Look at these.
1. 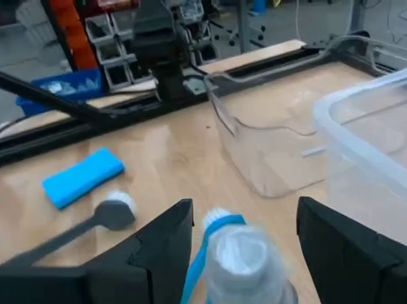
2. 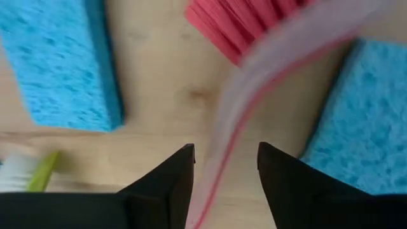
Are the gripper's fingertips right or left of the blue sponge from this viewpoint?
Right.
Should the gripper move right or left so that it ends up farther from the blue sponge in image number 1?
Right.
